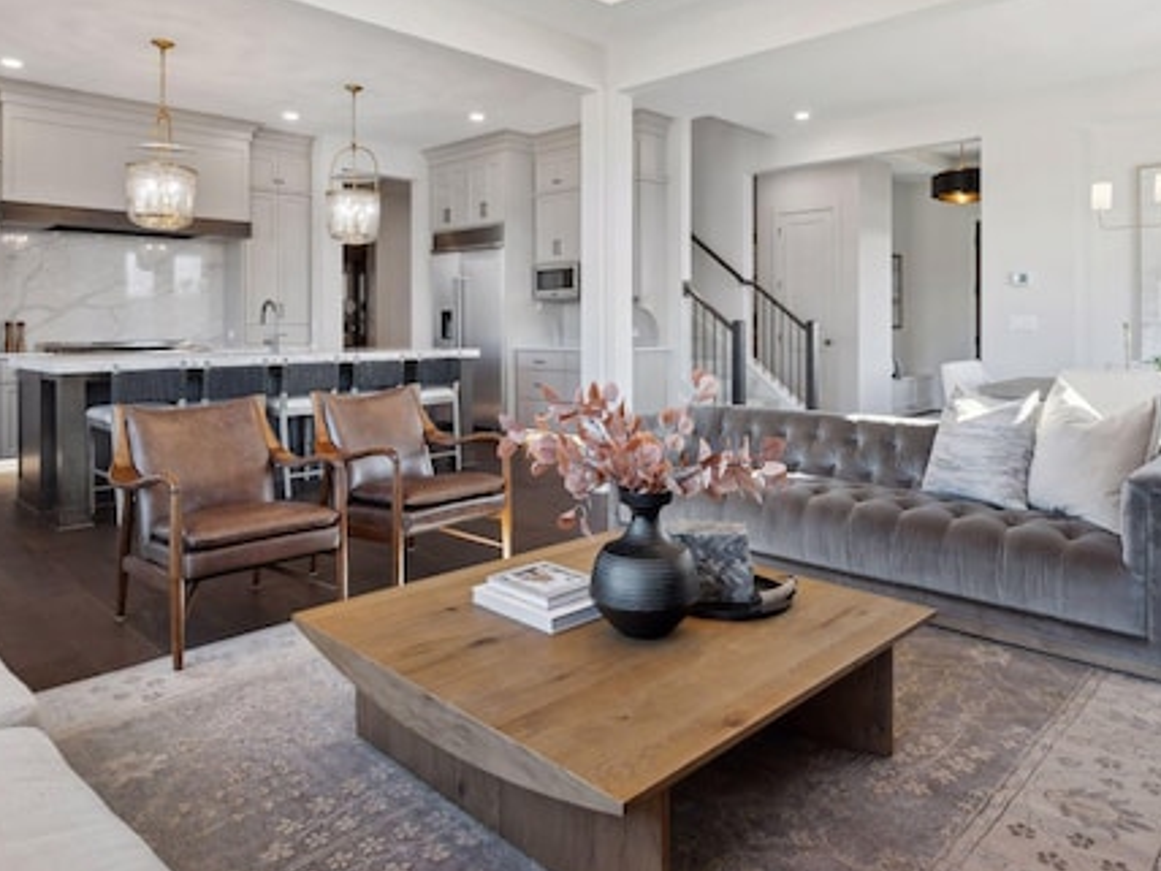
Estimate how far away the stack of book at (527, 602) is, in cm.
213.9
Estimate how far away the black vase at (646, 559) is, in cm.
195.2
